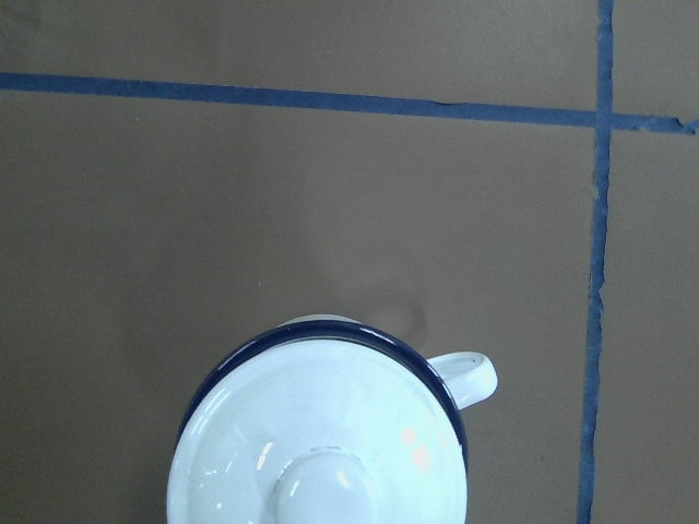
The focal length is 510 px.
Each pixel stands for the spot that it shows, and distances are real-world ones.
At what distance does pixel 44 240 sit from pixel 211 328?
10.5 centimetres

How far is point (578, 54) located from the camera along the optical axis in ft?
0.995

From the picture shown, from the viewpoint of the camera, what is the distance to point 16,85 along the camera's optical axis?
11.18 inches

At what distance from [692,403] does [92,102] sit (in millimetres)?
397

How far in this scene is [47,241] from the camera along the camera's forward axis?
0.936ft

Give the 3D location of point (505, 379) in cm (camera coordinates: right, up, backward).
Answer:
(9.2, -6.8, -30.1)

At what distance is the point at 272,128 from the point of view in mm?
293

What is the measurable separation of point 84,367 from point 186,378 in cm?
5.7

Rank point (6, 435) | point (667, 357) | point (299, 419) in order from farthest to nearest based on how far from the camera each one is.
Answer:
point (667, 357) → point (6, 435) → point (299, 419)

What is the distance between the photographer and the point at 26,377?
0.284 metres

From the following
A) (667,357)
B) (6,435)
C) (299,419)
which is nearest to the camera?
(299,419)

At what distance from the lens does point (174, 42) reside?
0.289m

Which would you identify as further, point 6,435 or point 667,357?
point 667,357

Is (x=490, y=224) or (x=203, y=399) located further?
(x=490, y=224)

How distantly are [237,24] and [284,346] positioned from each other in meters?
0.205

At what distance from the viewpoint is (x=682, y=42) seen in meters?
0.307

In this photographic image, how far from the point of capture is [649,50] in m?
0.306

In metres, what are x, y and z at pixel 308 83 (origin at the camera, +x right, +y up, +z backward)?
(-0.024, 0.105, -0.294)

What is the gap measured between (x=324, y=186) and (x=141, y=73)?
0.122 meters

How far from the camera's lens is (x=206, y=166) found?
11.44 inches

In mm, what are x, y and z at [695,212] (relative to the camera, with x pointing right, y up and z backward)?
(210, 32, -307)

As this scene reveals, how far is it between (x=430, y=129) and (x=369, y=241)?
0.075 metres

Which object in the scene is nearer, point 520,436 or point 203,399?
point 203,399
